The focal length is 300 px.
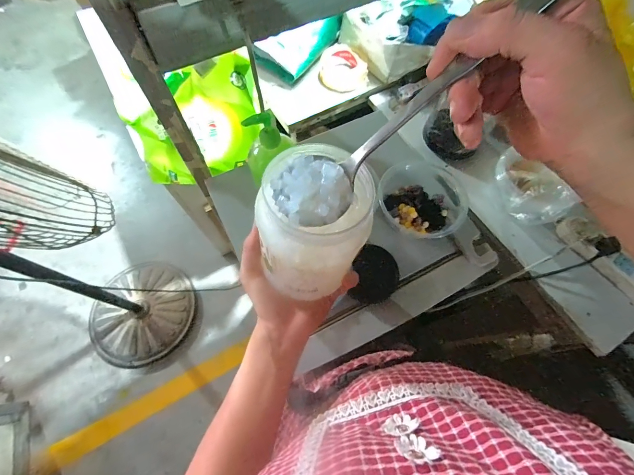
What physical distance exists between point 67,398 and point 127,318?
1.179 ft

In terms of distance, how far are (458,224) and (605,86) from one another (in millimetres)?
339

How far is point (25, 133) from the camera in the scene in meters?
1.627

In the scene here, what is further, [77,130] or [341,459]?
[77,130]

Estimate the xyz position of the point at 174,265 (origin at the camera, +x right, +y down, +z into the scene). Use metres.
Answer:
(-0.658, 0.129, 1.387)

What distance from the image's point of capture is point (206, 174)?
62.9 cm

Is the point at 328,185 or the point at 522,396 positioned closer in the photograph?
the point at 328,185

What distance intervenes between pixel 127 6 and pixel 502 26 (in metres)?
0.392

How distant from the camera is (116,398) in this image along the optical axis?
3.853 ft

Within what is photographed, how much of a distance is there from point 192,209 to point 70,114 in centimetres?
141.5

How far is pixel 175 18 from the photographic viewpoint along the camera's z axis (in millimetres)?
351

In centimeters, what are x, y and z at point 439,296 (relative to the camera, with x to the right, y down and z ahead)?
(20.0, 9.6, 49.6)

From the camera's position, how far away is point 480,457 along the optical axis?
0.211 m

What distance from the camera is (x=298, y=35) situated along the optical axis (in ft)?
2.280

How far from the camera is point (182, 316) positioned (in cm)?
124.3

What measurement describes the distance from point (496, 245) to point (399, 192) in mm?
263

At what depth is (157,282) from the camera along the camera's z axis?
128.3cm

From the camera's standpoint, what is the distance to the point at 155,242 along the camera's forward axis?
1429mm

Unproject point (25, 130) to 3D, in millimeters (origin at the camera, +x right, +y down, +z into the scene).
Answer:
(-1623, -599, 1645)

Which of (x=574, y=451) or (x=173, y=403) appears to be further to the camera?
(x=173, y=403)

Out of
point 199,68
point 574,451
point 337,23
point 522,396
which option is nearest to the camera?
point 574,451

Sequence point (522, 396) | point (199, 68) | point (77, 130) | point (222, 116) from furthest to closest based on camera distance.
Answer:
point (77, 130) > point (222, 116) > point (199, 68) > point (522, 396)

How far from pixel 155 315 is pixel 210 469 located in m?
1.067
